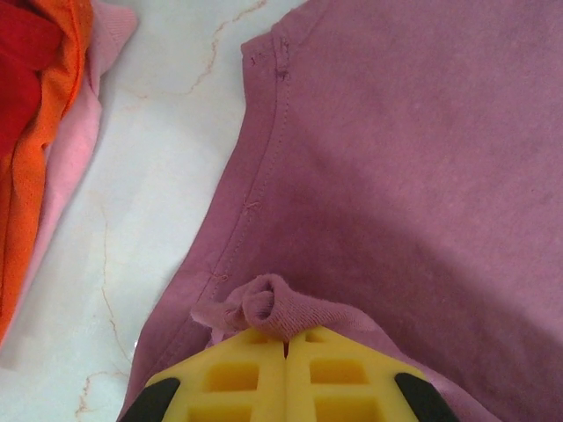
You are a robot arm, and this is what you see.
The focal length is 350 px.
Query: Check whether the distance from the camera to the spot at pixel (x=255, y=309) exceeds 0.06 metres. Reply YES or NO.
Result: YES
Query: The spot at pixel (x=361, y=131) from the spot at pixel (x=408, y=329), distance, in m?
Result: Just about 0.102 metres.
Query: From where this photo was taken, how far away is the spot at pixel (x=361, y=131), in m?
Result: Approximately 0.165 metres.
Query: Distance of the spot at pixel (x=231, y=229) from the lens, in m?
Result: It's about 0.169 metres away.
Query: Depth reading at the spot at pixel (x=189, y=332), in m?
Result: Depth: 0.166 metres.
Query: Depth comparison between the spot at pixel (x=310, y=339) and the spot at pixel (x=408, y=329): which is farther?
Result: The spot at pixel (x=408, y=329) sits farther back.
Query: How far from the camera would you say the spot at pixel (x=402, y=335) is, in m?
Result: Approximately 0.175 metres.
